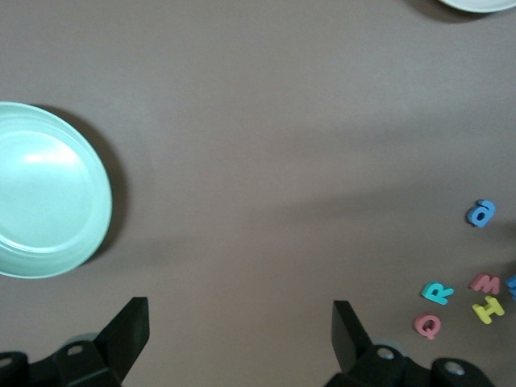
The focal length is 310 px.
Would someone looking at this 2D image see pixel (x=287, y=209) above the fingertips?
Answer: yes
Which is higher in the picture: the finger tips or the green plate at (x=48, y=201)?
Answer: the green plate at (x=48, y=201)
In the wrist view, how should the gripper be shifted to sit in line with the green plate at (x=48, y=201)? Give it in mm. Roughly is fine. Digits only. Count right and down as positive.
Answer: -241, -38
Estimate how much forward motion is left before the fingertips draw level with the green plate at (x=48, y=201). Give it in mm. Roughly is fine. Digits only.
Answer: 207
